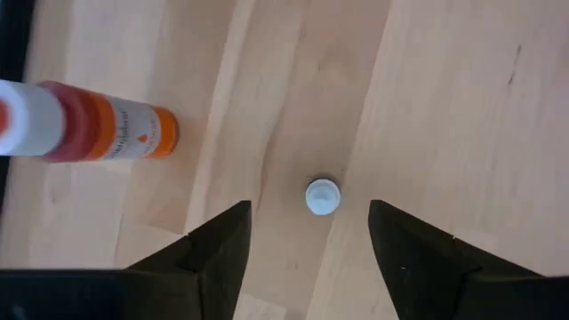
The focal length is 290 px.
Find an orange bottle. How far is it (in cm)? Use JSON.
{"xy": [98, 129], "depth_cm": 13.5}
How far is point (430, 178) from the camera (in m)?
0.180
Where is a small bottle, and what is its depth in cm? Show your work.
Pixel: (324, 196)
Endpoints: (323, 178), (323, 214)
Apparent span = 214 - 178 = 36 px
Actual span ≈ 2.0 cm
Depth = focal length * actual span / apparent span = 290 * 2.0 / 36 = 16.1 cm
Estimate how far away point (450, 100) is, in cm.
17.7
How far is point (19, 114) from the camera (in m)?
0.109
